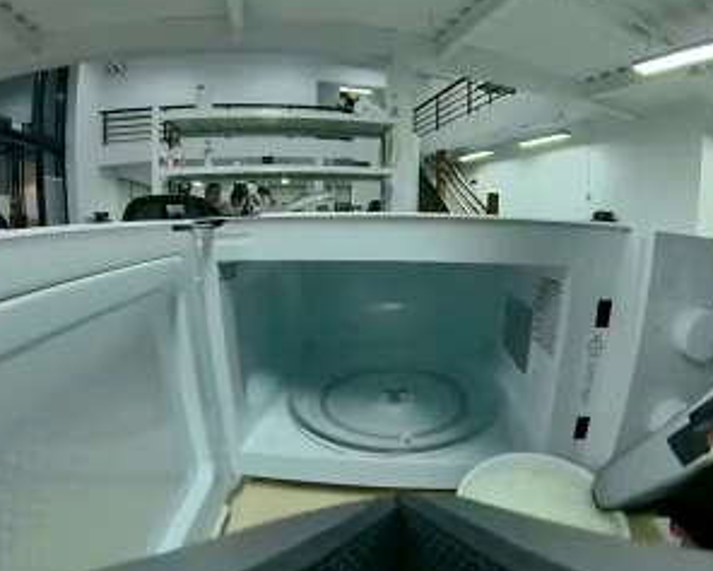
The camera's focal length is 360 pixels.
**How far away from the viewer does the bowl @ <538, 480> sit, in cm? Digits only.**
18.6

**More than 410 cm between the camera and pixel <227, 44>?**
No.

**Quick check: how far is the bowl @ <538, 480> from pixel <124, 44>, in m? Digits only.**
4.049

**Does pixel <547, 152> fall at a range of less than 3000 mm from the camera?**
No.

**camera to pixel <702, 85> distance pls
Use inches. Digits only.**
112.7

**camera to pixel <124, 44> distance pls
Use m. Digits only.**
2.699

